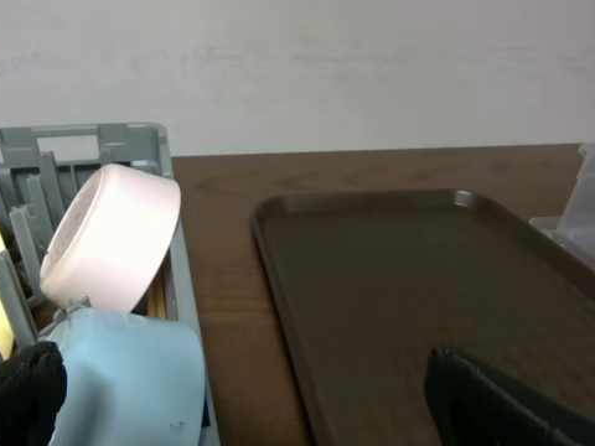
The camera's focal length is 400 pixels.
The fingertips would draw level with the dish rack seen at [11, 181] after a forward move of 32.8 centimeters.
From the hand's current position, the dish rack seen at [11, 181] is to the left.
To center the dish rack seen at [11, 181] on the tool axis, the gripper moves 24.4 centimeters left and 7.5 centimeters down.
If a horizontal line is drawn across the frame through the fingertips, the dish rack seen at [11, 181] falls above it.
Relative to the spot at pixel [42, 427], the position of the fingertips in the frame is higher.
